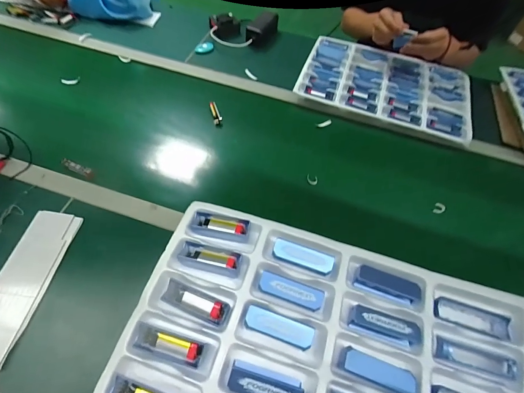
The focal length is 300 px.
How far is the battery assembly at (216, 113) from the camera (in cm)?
73.9
